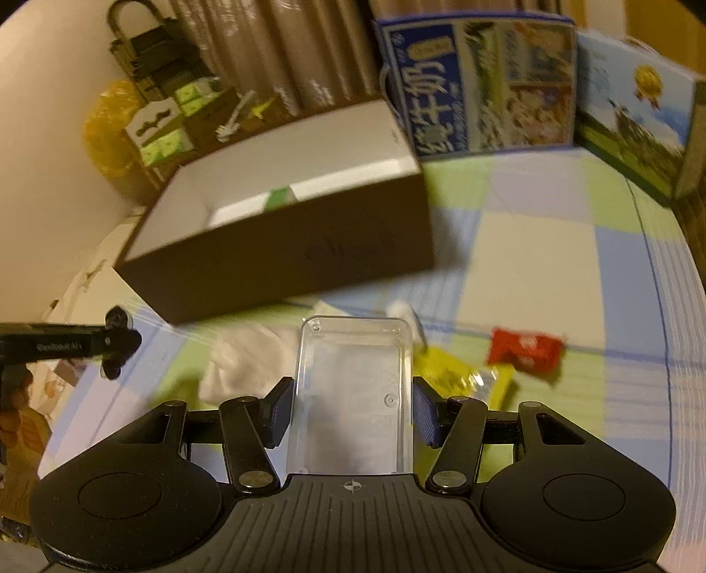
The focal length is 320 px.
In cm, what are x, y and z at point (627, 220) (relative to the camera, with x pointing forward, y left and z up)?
(29.8, -34.7, 10.7)

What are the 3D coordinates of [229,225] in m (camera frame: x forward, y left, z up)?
(0.270, 0.108, 0.070)

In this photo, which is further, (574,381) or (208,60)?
(208,60)

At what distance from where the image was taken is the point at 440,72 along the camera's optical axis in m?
0.341

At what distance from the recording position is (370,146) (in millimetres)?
459

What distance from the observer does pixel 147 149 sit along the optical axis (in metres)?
1.010

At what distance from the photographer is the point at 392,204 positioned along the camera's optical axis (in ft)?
0.871

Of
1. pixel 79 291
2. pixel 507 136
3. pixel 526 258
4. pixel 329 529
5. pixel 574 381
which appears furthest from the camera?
pixel 79 291

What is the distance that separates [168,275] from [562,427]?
1.167 ft

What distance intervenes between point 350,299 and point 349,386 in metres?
0.211

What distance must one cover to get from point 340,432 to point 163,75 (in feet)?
6.671

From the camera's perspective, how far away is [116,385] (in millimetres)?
346

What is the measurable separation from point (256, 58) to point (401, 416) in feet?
6.168

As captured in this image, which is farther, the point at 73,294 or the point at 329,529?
the point at 73,294

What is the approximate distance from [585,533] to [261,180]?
55.0cm

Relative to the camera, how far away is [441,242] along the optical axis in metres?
0.353

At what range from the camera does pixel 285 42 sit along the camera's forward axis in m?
1.225

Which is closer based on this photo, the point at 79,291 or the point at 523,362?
the point at 523,362

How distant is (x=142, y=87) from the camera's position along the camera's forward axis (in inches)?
46.37

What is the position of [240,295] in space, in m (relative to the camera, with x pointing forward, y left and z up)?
(0.347, 0.123, 0.011)

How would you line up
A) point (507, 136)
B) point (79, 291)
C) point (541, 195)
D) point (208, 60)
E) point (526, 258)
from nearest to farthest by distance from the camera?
point (526, 258)
point (541, 195)
point (507, 136)
point (79, 291)
point (208, 60)

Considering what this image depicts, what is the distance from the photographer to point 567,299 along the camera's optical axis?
0.880ft

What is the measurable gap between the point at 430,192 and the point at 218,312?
0.309 m
